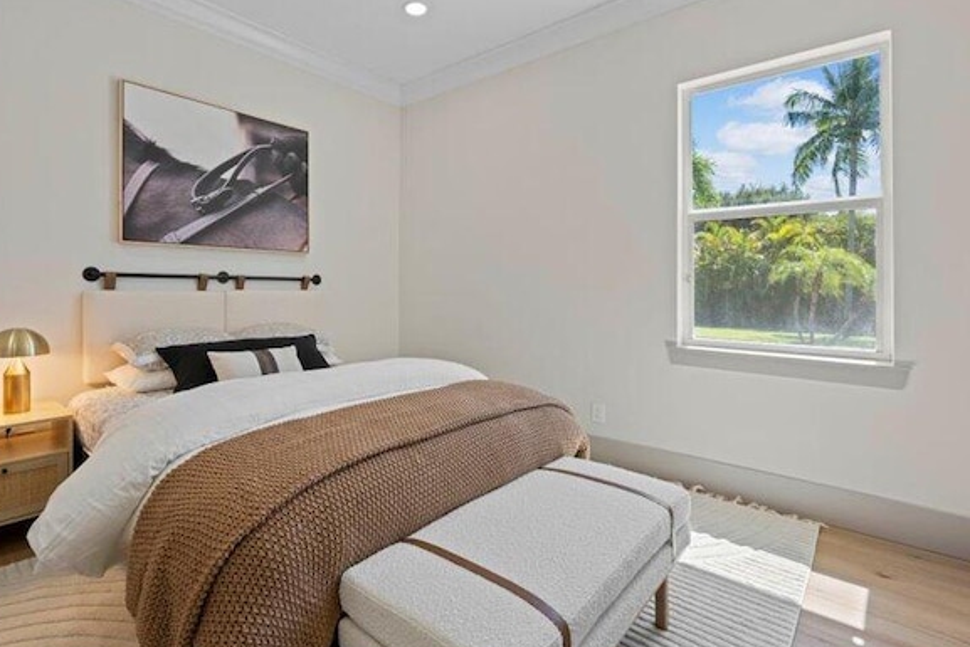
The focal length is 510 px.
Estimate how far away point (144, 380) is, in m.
2.539
